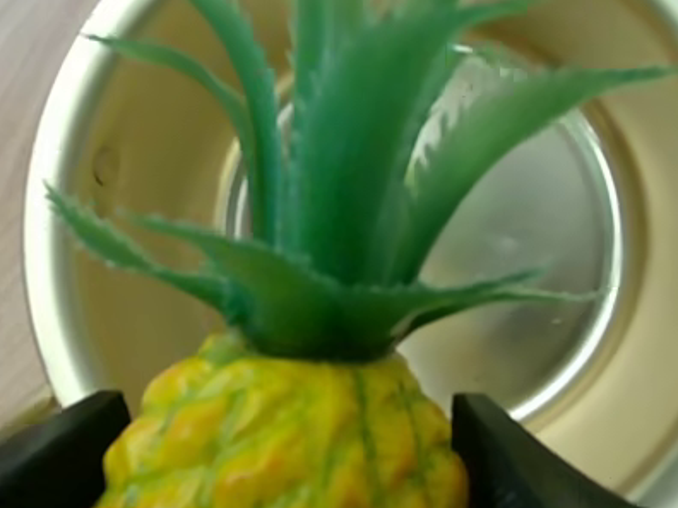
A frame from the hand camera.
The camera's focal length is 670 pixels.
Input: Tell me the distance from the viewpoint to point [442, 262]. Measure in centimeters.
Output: 20.2
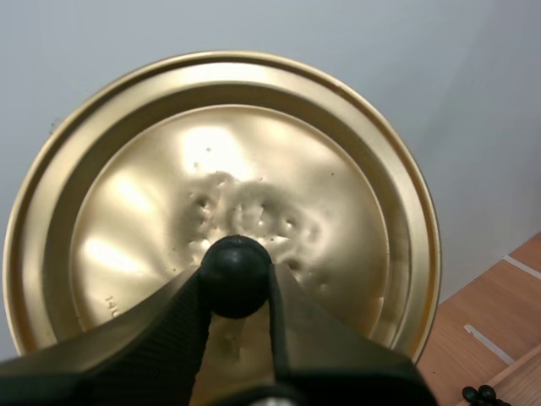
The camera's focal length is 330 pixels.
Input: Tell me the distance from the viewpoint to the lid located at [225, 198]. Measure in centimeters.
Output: 16.3
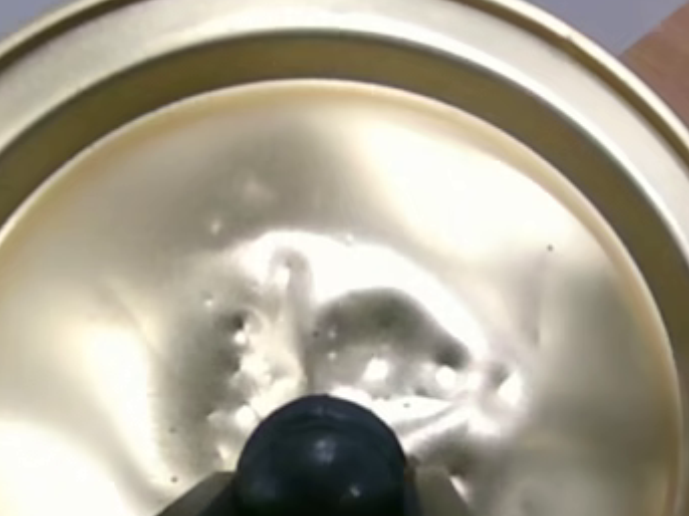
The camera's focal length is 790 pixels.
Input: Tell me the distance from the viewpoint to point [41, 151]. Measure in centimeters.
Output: 16.8
